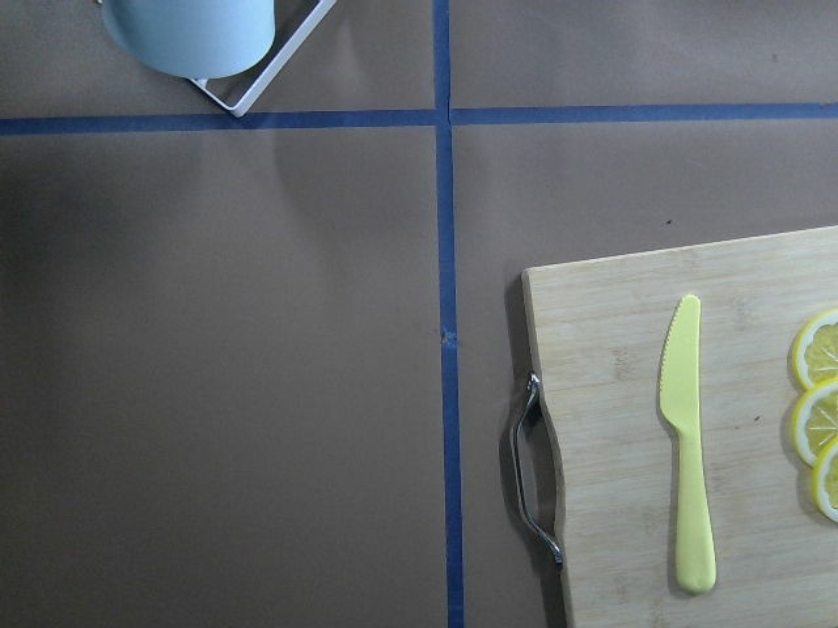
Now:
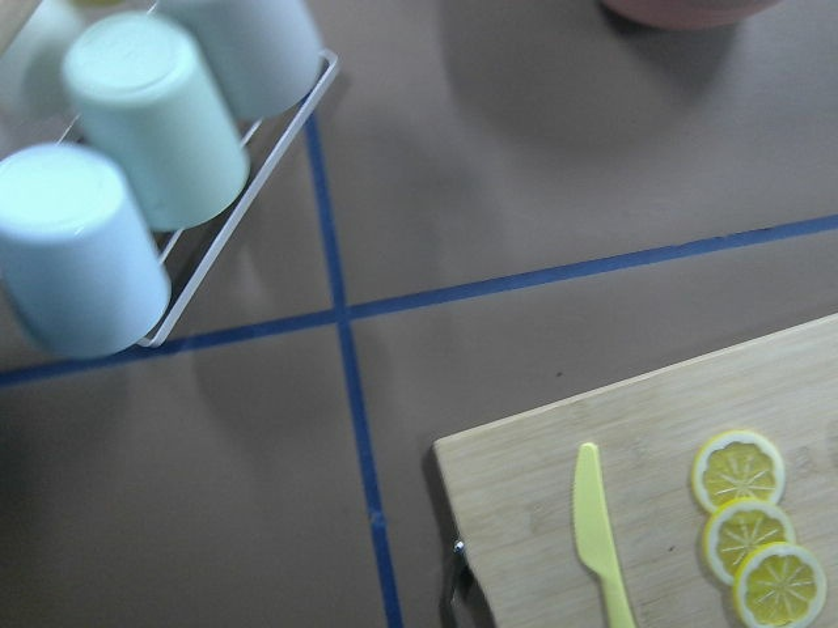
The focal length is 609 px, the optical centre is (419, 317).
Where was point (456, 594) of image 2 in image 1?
[520, 429]
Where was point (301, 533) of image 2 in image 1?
[367, 341]
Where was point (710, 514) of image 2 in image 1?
[805, 390]
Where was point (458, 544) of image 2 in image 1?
[534, 377]
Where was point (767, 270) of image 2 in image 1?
out of view
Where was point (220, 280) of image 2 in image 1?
[316, 56]
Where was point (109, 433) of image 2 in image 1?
[174, 203]
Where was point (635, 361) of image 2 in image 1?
[753, 221]
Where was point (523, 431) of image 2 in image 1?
[623, 270]
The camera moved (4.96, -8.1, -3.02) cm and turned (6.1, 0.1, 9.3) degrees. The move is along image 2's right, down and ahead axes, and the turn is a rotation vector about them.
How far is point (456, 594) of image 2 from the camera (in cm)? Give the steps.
Same point in image 1: (520, 429)
Lens distortion: small
With the camera's turn undone = (520, 429) rotated by (-6.1, -0.1, -9.3) degrees = (544, 479)
Disparity in y = 479 - 594 = -115 px
Pixels from centre = 479 - 317 = 162 px
Depth = (focal length · move down - pixels from centre · move ahead) / disparity = (609 · (-8.1) - 162 · (-3.02)) / (-115) = (-4932.9 - (-489.24)) / (-115) = -4443.66 / (-115) = 38.6 cm
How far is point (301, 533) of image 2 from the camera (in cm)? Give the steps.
Same point in image 1: (367, 341)
Lens distortion: small
With the camera's turn undone = (367, 341) rotated by (-6.1, -0.1, -9.3) degrees = (375, 414)
Disparity in y = 414 - 533 = -119 px
Pixels from centre = 414 - 317 = 97 px
Depth = (focal length · move down - pixels from centre · move ahead) / disparity = (609 · (-8.1) - 97 · (-3.02)) / (-119) = (-4932.9 - (-292.94)) / (-119) = -4639.96 / (-119) = 39.0 cm
